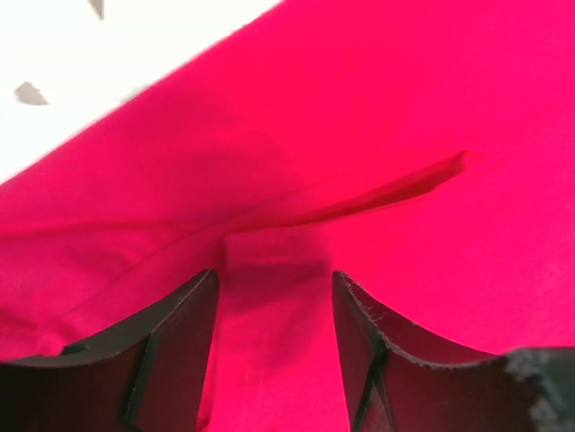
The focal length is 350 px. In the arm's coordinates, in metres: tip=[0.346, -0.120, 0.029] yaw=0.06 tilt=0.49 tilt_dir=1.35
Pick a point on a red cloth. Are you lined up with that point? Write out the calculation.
Red cloth: pixel (386, 143)
Spot straight below the gripper: (271, 264)
Gap right in the picture ≈ 0.049 m
Gap up in the picture ≈ 0.053 m
Picture right, in the arm's axes = (cos(yaw), sin(yaw)) = (cos(0.06), sin(0.06)) = (0.998, 0.060)
Picture up, in the arm's axes = (-sin(yaw), cos(yaw)) = (-0.060, 0.998)
Move = gap right × picture right + gap up × picture up = 0.049 × (0.998, 0.060) + 0.053 × (-0.060, 0.998) = (0.046, 0.056) m
New position = tip + move = (0.346, -0.120) + (0.046, 0.056) = (0.392, -0.064) m
Distance to move = √(0.046² + 0.056²) = 0.072 m
Lined up (within 0.02 m)? 0.072 ≥ 0.02, so no
